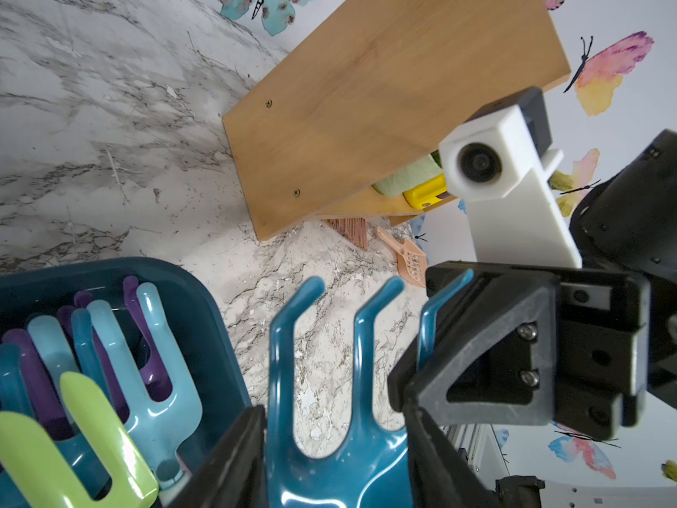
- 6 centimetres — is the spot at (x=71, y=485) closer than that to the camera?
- No
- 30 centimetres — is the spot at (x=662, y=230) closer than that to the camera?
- Yes
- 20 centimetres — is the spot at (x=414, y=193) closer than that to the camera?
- No
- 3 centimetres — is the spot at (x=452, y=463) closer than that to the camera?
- No
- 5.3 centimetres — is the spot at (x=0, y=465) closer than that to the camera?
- No
